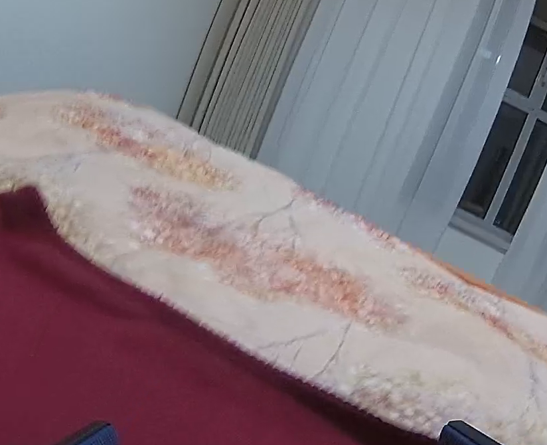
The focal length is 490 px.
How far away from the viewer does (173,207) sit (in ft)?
1.723

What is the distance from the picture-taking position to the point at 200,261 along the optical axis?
43.3 cm

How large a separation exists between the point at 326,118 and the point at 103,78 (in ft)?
4.035

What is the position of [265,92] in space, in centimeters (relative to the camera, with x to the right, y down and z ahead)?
(-4.4, -74.6, 278.6)

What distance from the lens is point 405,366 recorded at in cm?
37.4

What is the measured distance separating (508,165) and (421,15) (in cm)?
124.0

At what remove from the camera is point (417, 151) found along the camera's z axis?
2608mm

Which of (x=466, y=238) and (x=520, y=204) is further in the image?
(x=520, y=204)

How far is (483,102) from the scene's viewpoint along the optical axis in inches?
98.10

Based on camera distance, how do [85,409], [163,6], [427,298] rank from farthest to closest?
[163,6], [427,298], [85,409]

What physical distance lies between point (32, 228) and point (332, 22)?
2696mm

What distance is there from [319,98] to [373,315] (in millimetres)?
2406

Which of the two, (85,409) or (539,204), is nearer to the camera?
(85,409)

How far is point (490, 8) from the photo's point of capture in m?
2.419

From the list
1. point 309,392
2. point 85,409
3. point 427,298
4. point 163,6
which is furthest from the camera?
point 163,6

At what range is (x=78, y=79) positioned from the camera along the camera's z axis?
198.5 cm

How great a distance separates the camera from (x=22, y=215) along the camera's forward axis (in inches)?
11.08

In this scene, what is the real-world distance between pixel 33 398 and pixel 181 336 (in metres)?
0.105

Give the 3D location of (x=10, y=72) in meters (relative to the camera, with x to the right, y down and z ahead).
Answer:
(-0.963, -0.591, 1.608)

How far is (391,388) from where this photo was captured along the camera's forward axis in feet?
1.084

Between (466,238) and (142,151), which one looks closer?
(142,151)

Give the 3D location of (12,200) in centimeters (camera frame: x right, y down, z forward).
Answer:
(-16.2, -1.9, 28.0)

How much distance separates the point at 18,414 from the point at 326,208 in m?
0.603
